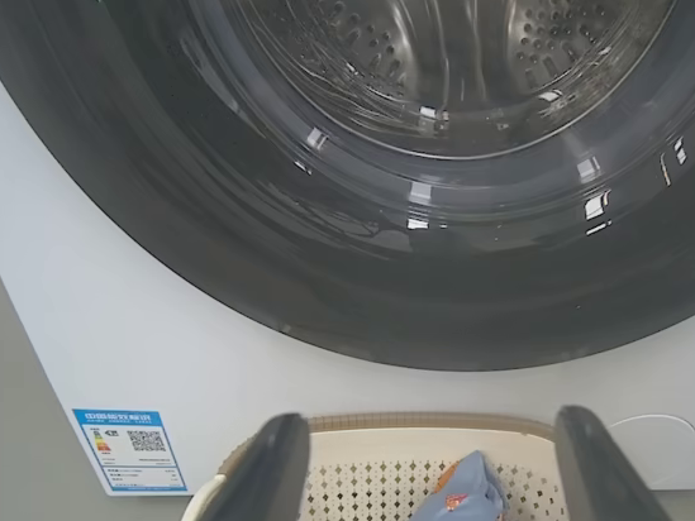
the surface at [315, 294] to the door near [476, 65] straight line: 169 millimetres.
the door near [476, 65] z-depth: 379 millimetres.
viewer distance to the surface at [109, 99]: 334 millimetres.
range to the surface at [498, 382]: 459 millimetres.
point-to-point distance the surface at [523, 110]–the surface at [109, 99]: 230 millimetres.
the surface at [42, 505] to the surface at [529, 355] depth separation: 192 millimetres.
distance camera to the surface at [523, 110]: 384 millimetres.
